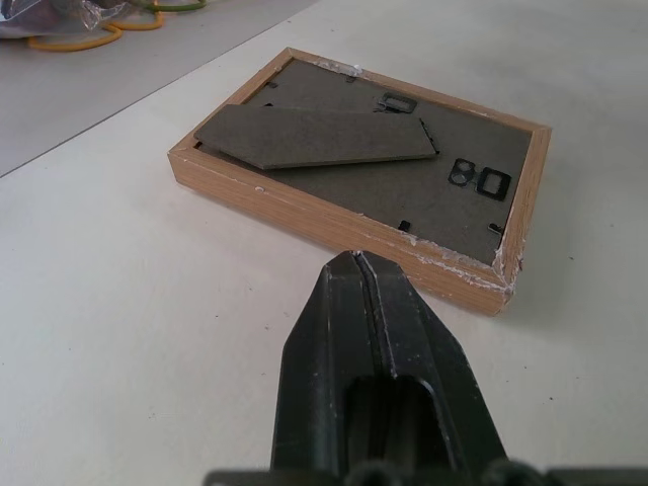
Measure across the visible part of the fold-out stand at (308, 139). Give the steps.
Real span ~ 11.3 cm
Opposite edges: (194, 135), (430, 144)
Span in pixels = sqrt((430 - 194)**2 + (144 - 135)**2) = 236 px
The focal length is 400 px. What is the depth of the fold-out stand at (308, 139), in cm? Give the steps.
Distance from the camera = focal length * real span / span in pixels = 400 * 11.3 / 236 = 19.2 cm
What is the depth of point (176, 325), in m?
0.15
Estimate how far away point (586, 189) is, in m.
0.22
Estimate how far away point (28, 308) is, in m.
0.16
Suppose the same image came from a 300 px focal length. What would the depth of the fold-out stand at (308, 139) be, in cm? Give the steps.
Distance from the camera = focal length * real span / span in pixels = 300 * 11.3 / 236 = 14.4 cm
